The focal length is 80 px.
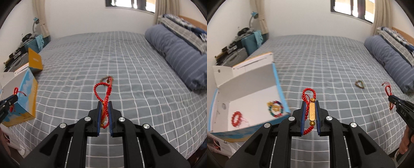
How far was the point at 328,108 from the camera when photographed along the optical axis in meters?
0.271

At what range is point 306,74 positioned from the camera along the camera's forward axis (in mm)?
415

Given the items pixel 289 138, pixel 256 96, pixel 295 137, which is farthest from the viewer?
pixel 256 96

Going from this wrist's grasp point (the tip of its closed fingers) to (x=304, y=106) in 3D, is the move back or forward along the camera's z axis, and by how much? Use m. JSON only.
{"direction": "back", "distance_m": 0.027}

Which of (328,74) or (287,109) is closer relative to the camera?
(287,109)

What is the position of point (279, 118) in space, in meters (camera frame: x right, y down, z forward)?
(-0.060, 0.065, 0.138)

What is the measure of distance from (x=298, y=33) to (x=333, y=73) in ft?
3.068

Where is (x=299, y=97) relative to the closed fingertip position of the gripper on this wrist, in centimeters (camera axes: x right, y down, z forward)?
(-4.0, 1.3, 17.2)

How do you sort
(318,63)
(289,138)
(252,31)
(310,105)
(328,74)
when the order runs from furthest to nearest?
(252,31), (318,63), (328,74), (310,105), (289,138)

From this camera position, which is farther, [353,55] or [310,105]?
[353,55]

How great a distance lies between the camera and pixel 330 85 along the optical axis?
0.356 m

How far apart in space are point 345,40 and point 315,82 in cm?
87.9

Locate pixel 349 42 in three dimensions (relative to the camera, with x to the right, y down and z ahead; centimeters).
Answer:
(52.7, -56.3, 84.6)

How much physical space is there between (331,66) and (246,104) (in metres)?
0.518

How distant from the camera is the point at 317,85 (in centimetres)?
35.2

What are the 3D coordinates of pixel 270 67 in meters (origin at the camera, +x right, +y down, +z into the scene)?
(-0.158, -0.070, 0.284)

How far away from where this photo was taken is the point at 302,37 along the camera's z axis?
90.5 centimetres

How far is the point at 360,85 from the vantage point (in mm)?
346

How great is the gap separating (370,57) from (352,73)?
550 millimetres

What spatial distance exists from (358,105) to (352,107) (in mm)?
27

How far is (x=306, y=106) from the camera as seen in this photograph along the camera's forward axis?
0.373 ft

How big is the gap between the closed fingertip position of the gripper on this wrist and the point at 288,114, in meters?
0.051

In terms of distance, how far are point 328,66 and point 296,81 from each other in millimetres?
226

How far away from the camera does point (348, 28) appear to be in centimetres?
82.7

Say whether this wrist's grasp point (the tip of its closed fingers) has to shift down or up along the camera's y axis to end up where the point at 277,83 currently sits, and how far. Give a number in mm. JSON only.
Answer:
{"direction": "up", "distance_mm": 38}

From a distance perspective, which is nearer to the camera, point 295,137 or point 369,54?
point 295,137

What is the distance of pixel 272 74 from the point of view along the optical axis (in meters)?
0.309
